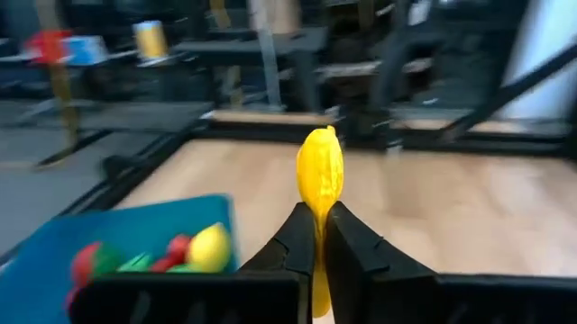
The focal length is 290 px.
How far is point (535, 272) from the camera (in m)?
0.300
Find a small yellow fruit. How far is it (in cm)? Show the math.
Position in the image: (209, 252)
Edge pixels: (188, 247), (231, 247)
Apparent size = 231 - 188 = 43 px
Real size ≈ 4.2 cm
Distance = focal length * real size / apparent size = 290 * 4.2 / 43 = 28.3 cm
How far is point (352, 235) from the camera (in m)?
0.076
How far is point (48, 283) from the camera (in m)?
0.262
